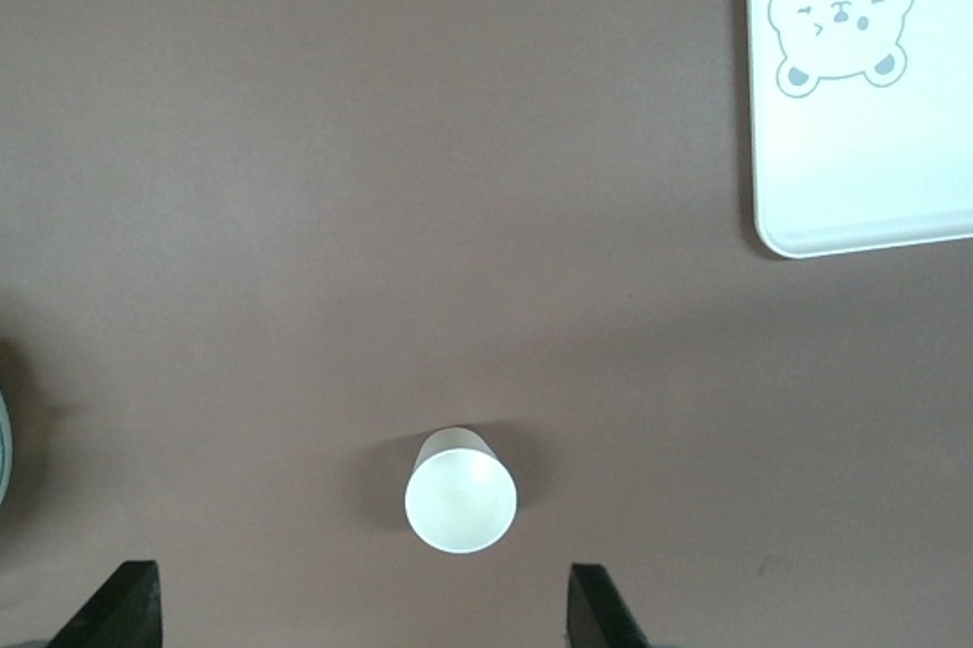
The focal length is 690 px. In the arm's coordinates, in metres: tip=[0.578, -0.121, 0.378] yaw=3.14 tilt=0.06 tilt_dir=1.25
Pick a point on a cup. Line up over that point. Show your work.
Cup: at (461, 493)
Going straight down, the gripper lands at: (404, 347)
Error right in the picture ≈ 0.039 m
Error up in the picture ≈ -0.087 m
Picture right, in the arm's axes = (cos(yaw), sin(yaw)) = (cos(3.14), sin(3.14)) = (-1.000, 0.002)
Picture up, in the arm's axes = (-sin(yaw), cos(yaw)) = (-0.002, -1.000)
Move = error right × picture right + error up × picture up = 0.039 × (-1.000, 0.002) + (-0.087) × (-0.002, -1.000) = (-0.039, 0.087) m
Goal = tip + move = (0.578, -0.121) + (-0.039, 0.087) = (0.539, -0.034) m
Length of the move = √((-0.039)² + 0.087²) = 0.095 m
Lined up to begin with (within 0.02 m)? 0.095 ≥ 0.02, so no
